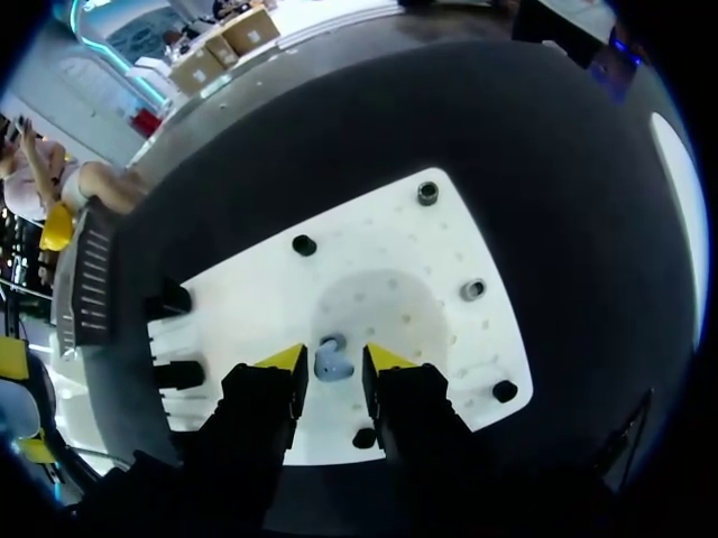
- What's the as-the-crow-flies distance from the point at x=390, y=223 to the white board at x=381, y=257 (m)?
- Just about 0.020 m.
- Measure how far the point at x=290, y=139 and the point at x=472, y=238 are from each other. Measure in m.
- Best guess: 0.166 m.
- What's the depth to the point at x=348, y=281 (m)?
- Approximately 0.131 m.
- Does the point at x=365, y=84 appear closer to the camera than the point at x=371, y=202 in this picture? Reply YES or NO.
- NO
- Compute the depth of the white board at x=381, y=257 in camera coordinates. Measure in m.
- Estimated at 0.129 m.
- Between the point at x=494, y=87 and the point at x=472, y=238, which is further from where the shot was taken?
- The point at x=494, y=87 is farther.
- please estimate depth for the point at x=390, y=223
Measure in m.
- That's 0.132 m.
